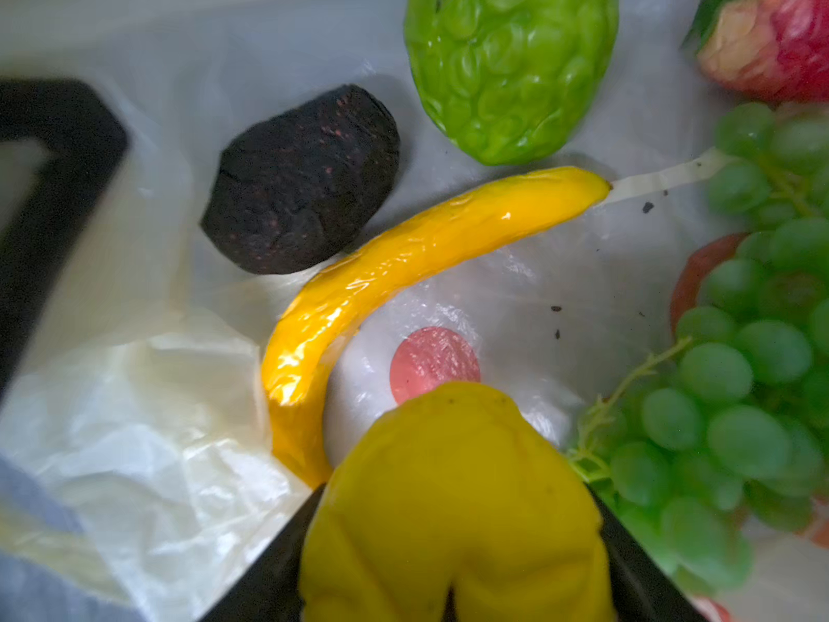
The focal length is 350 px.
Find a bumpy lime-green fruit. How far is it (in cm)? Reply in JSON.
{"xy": [508, 61], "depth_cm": 10.8}
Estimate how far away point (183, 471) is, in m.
0.124
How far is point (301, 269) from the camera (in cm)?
15.2
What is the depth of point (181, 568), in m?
0.116
